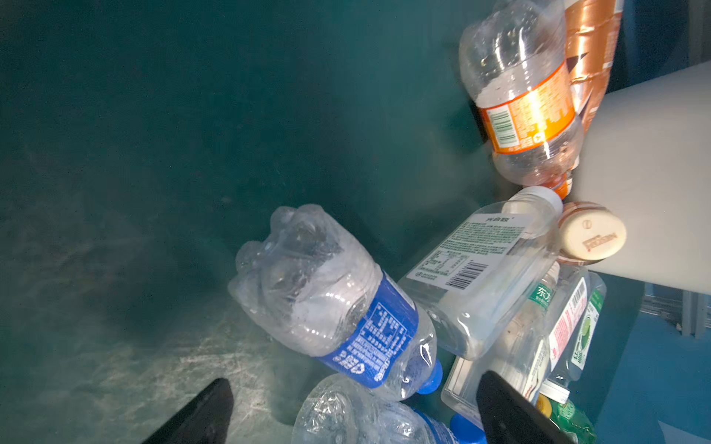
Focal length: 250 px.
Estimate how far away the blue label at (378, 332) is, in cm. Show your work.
Actual size: about 4.7 cm
Endpoints: (346, 374), (407, 296)
Size in pixels = sqrt((407 - 346)^2 + (374 - 296)^2) = 99 px
Depth = focal length * actual size / size in pixels = 250 * 4.7 / 99 = 11.9 cm
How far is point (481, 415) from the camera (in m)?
0.088
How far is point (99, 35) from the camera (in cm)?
9.8
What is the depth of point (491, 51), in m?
0.160
